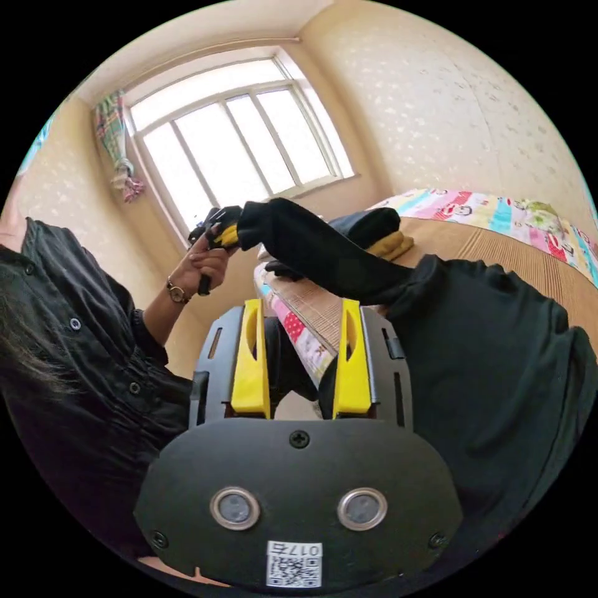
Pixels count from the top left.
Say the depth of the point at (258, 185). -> about 1.4 m
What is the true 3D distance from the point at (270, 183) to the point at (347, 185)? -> about 0.8 m
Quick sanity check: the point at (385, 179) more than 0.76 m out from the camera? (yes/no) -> yes
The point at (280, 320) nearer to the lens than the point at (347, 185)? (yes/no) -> yes
